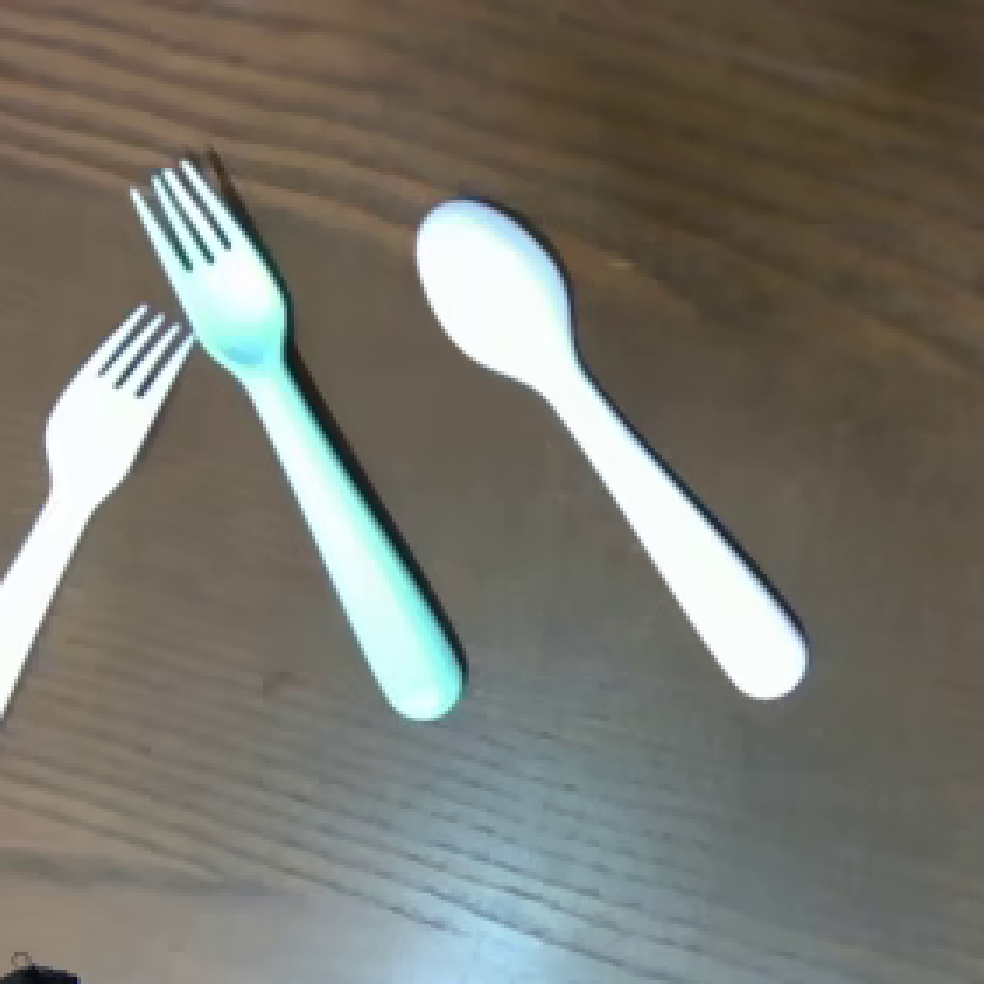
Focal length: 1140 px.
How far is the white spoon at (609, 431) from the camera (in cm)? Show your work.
True size ≈ 16.0 cm
Opposite edges: (432, 210), (804, 675)
Size in the image = √((804 − 432)² + (675 − 210)²) = 595 px
Distance from the camera = focal length × true size / size in the image = 1140 × 16.0 / 595 = 30.7 cm
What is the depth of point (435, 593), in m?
0.314
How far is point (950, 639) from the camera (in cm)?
30.9
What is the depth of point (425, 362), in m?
0.310
